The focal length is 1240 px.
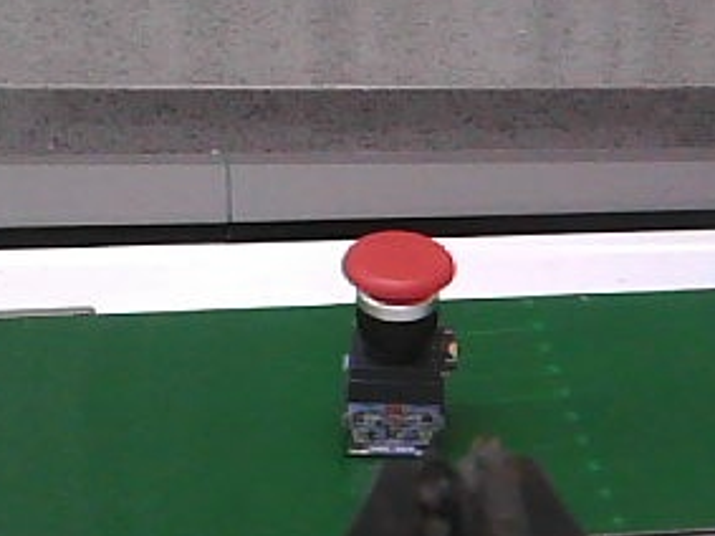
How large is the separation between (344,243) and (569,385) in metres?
0.251

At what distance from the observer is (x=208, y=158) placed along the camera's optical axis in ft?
2.227

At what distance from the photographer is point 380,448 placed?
0.440 m

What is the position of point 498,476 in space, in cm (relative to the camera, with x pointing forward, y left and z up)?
(11.0, -1.3, -1.9)

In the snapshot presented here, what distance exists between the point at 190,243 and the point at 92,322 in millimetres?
196

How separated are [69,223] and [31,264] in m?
0.034

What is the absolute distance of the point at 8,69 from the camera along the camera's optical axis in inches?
26.07

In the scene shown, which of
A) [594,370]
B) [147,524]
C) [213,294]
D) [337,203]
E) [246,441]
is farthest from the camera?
[337,203]

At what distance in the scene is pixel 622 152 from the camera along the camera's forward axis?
69.2 centimetres

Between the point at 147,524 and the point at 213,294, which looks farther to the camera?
the point at 213,294

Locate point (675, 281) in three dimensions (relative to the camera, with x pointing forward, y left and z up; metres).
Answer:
(0.676, -0.176, -0.008)

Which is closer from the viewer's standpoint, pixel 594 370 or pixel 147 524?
pixel 147 524

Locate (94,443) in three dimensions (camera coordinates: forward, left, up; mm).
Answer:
(447, 92, -62)

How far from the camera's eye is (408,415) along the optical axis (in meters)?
0.432

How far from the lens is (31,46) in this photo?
2.267 feet

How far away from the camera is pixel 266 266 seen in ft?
2.239

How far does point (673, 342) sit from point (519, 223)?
233mm

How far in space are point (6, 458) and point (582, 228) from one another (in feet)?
1.293

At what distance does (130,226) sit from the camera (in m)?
0.706

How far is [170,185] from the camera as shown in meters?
0.691

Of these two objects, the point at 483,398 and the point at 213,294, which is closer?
the point at 483,398

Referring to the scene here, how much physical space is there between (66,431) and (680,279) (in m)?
0.365

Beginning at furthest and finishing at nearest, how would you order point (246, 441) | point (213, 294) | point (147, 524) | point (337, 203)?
point (337, 203) → point (213, 294) → point (246, 441) → point (147, 524)
